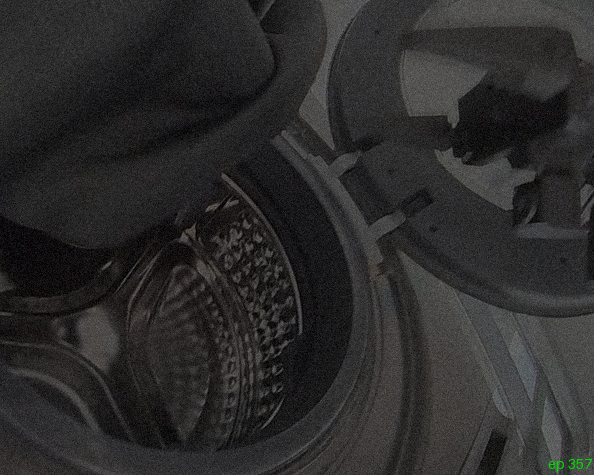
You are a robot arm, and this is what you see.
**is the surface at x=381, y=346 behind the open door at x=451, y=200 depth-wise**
no

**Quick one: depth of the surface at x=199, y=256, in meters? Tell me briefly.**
Roughly 0.536 m from the viewpoint.

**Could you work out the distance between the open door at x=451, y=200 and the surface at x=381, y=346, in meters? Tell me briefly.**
Just about 0.148 m.

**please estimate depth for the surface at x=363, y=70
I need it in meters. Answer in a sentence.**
The depth is 0.368 m.

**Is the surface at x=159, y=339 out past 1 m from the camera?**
no

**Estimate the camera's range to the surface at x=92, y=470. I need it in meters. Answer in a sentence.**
Its depth is about 0.093 m.

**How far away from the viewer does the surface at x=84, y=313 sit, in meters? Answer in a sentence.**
That's 0.361 m.

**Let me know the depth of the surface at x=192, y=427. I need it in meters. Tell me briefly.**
About 0.407 m.

